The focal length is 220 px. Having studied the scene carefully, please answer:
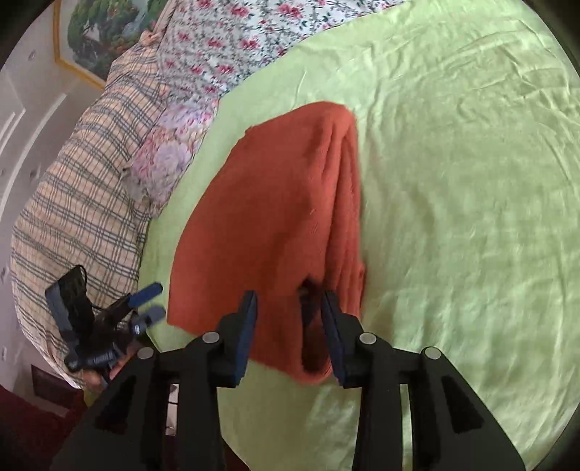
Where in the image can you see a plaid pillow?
[72,203]

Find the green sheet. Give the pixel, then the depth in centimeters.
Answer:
(471,217), 10.1 centimeters

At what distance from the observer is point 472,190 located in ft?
0.347

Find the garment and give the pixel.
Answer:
[261, 217]

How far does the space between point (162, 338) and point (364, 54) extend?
578 millimetres

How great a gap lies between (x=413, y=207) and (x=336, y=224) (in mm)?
58

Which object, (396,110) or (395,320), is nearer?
(395,320)

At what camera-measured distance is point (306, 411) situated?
11.9 centimetres

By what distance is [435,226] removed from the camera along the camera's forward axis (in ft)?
0.390

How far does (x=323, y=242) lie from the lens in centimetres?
13.4

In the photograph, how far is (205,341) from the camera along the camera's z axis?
0.076 metres

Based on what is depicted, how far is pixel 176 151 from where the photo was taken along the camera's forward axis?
647mm

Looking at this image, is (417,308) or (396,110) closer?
(417,308)

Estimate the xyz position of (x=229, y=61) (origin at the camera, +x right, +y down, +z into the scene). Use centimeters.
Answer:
(-16.7, -50.8, 47.1)

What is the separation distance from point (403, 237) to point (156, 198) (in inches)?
30.42

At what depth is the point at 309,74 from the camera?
0.332 meters

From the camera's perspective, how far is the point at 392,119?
0.198 m

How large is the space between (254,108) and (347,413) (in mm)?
533

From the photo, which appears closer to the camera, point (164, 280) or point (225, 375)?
point (225, 375)

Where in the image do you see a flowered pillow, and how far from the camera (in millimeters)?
[163, 159], 634 millimeters

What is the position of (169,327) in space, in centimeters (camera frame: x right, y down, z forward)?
(-18.7, 13.9, 29.8)
